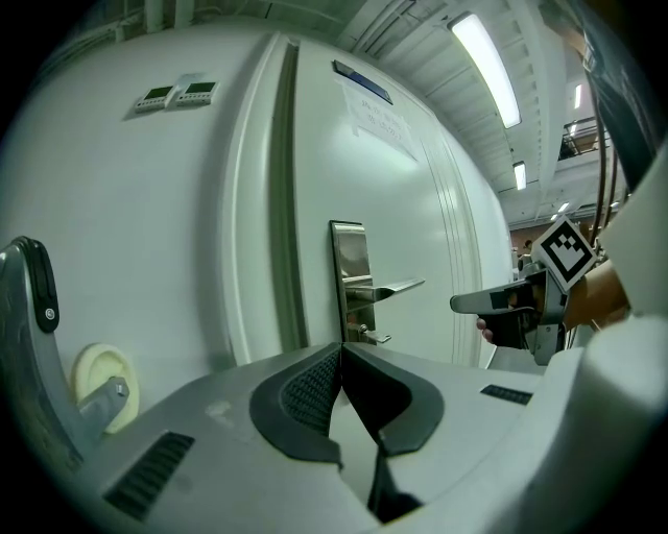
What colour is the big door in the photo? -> White
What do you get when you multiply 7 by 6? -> Multiplying 7 by 6 gives 42.
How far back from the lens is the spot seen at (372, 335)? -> 26.1 cm.
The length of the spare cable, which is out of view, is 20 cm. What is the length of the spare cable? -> 20 cm
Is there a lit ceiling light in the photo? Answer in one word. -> Yes
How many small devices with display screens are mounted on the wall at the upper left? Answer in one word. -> Two
